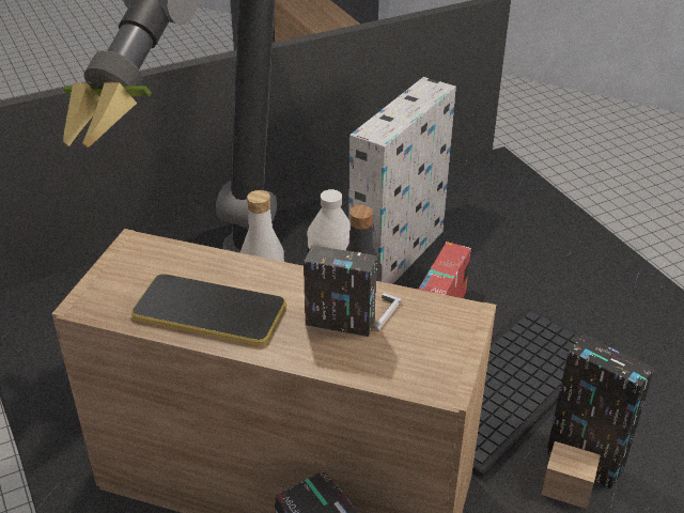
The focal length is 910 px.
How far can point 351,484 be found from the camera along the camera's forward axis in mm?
948

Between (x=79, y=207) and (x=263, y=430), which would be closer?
(x=263, y=430)

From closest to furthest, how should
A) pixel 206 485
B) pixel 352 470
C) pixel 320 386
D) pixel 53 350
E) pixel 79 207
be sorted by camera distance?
pixel 320 386 < pixel 352 470 < pixel 206 485 < pixel 53 350 < pixel 79 207

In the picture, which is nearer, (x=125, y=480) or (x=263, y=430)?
(x=263, y=430)

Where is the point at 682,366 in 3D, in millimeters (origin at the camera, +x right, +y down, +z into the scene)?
(480, 155, 1281)

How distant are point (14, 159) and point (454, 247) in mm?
671

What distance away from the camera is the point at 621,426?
1.049m

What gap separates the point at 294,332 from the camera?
3.011 feet

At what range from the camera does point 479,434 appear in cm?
116.3

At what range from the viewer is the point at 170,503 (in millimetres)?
1079

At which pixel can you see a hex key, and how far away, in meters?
(389, 311), 0.935 meters

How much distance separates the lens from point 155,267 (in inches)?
39.36

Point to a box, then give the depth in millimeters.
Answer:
(601, 404), 1053 millimeters

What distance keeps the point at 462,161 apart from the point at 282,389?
91.3 cm

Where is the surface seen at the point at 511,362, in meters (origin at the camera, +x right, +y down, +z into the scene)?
(0.236, 0.148, 1.261)

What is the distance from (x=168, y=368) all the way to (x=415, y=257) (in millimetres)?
620

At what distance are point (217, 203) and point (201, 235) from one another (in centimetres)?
14.4

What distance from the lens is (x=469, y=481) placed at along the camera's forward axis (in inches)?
43.77

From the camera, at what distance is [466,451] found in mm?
946
